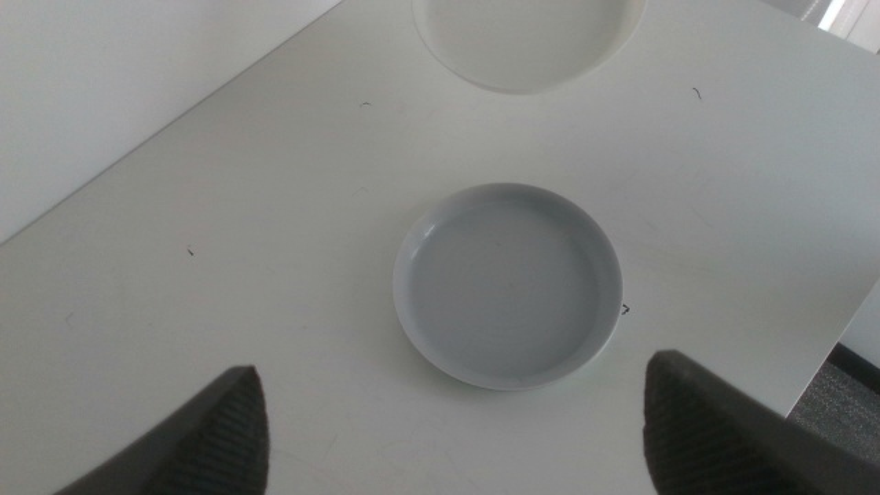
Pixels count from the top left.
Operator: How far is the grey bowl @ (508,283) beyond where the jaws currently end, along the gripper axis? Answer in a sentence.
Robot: Only counting the approach direction, the grey bowl @ (508,283) is forward of the fingertip plane by 0.378m.
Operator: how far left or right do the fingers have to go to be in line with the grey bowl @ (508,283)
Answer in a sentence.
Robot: Relative to the jaws, the side-to-side position of the grey bowl @ (508,283) is 0.054m to the right.
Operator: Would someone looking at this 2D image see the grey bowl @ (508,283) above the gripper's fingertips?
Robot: Yes.
